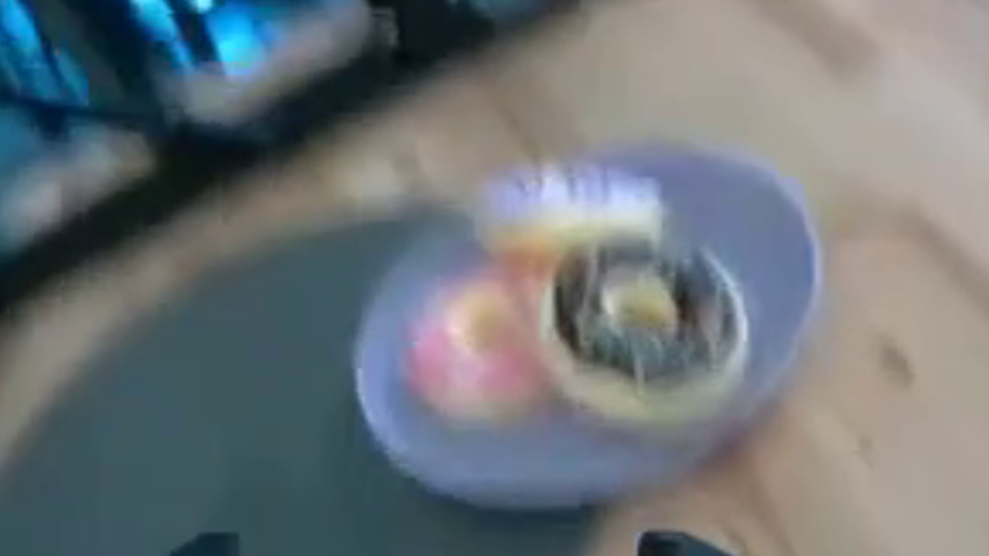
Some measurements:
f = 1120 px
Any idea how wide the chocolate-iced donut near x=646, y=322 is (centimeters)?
7.4
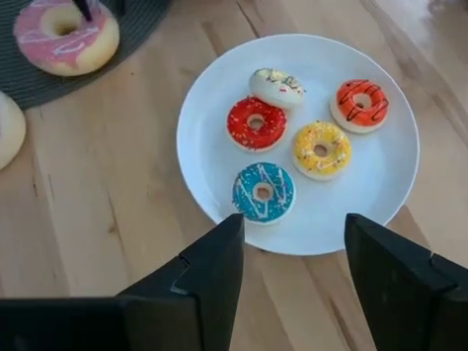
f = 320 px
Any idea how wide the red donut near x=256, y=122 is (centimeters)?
4.7
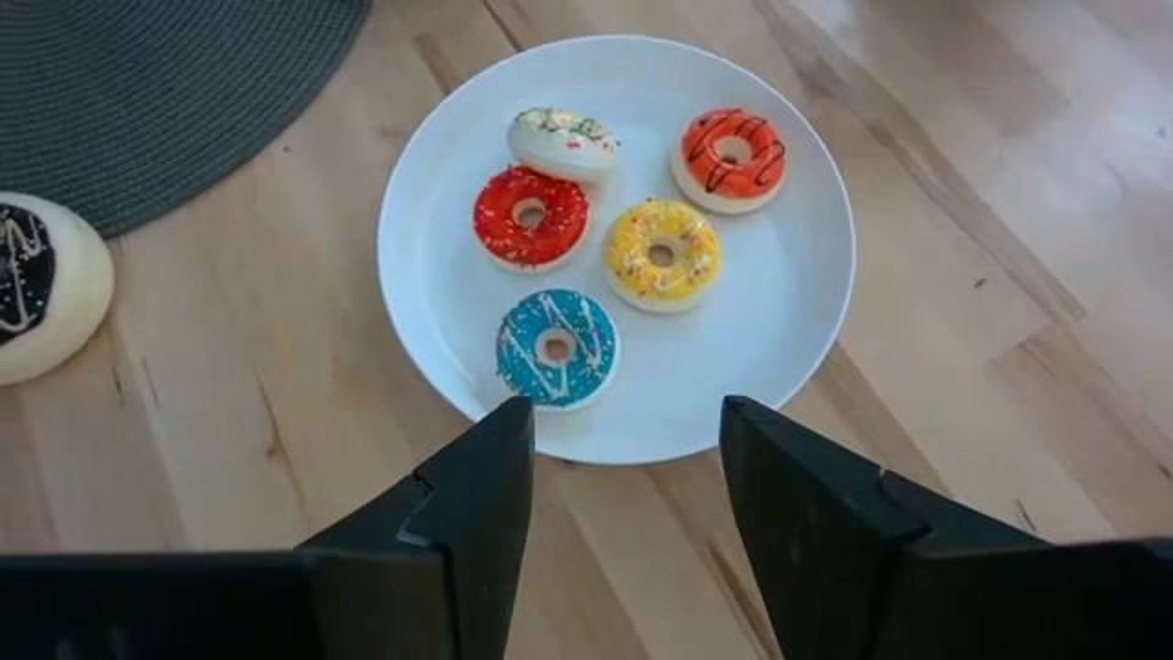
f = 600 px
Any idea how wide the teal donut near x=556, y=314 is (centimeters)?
4.7
